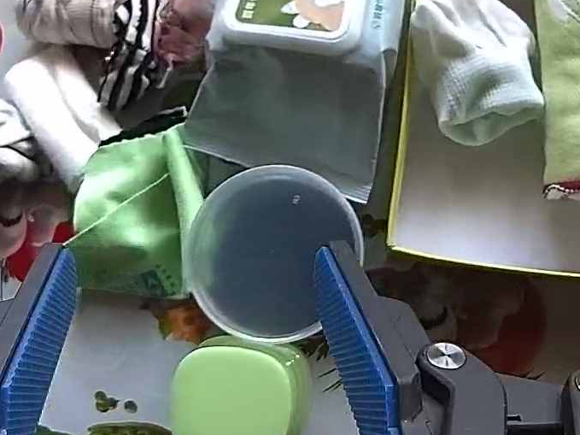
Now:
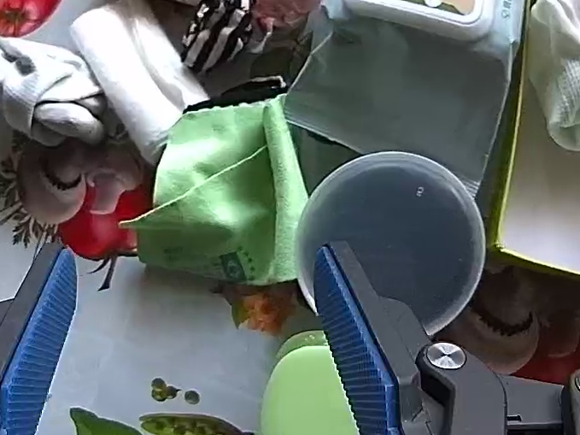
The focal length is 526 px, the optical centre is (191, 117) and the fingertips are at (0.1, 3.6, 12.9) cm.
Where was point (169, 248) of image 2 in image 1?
[97, 271]
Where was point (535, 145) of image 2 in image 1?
[433, 145]
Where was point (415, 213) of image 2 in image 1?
[294, 220]
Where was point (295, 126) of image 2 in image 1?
[192, 151]
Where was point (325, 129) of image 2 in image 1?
[222, 151]
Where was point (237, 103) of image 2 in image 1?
[142, 135]
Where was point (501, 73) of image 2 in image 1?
[375, 81]
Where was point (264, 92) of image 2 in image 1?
[166, 123]
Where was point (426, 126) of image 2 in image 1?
[310, 139]
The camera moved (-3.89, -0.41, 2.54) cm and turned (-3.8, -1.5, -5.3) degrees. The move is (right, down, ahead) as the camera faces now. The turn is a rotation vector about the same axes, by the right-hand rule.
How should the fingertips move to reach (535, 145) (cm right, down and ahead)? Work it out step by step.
Same point in image 1: (433, 145)
Lens distortion: too large to triangulate
Estimated depth ≈ 21.4 cm
Right of the camera ≈ 16.6 cm
Down from the camera ≈ 1.3 cm
Offset = (right, down, depth) - fingertips = (16.6, 1.3, 21.4) - (0.1, 3.6, 12.9) = (16.5, -2.3, 8.5) cm
Would closing now pinch that exact spot? no
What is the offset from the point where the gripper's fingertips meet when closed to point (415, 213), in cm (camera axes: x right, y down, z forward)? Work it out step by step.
Same point in image 1: (294, 220)
Lens distortion: too large to triangulate
Estimated depth ≈ 17.4 cm
Right of the camera ≈ 8.0 cm
Down from the camera ≈ 3.4 cm
Offset = (right, down, depth) - fingertips = (8.0, 3.4, 17.4) - (0.1, 3.6, 12.9) = (7.9, -0.2, 4.5) cm
Would closing now pinch that exact spot? no
